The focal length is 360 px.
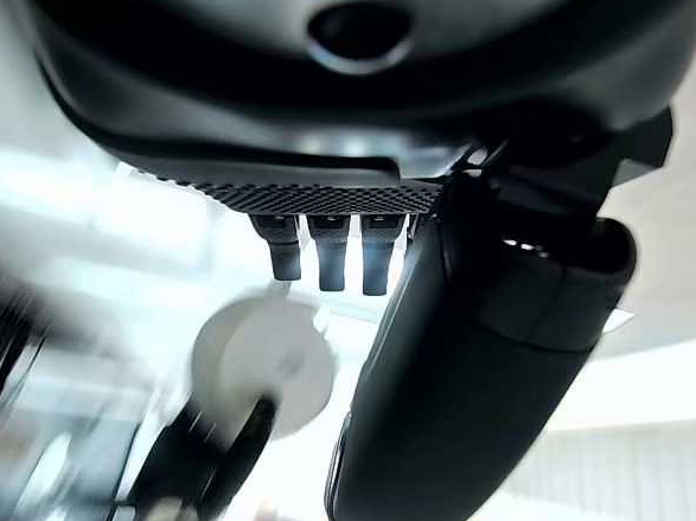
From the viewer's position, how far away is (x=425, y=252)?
62 millimetres

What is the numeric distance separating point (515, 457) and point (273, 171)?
74mm

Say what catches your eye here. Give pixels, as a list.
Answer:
- dish [262,365]

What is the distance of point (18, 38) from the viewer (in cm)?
15.4

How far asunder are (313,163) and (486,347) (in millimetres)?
44

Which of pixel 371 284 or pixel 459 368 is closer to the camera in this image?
pixel 459 368

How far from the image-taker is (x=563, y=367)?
6.0 centimetres

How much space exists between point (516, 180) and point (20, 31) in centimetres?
20.1

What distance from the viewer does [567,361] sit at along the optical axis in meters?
0.060

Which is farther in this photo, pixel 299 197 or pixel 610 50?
pixel 299 197

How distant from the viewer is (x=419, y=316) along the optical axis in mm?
63

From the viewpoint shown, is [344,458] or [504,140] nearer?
[504,140]

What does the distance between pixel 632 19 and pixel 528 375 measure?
53mm

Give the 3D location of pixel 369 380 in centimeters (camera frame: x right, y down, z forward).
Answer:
(0.5, 2.7, 7.8)

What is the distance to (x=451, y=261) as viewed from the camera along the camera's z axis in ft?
0.183

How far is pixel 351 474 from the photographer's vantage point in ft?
0.261

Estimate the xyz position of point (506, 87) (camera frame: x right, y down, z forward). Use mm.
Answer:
(22, -24, 50)

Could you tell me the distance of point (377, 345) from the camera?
0.253ft
